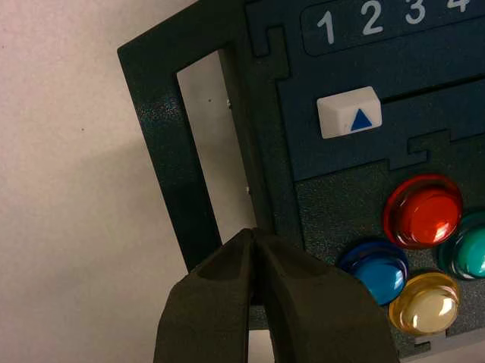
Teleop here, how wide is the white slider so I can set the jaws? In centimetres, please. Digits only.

1.4

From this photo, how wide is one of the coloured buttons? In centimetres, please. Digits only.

2.9

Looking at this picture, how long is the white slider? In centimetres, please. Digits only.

2.0

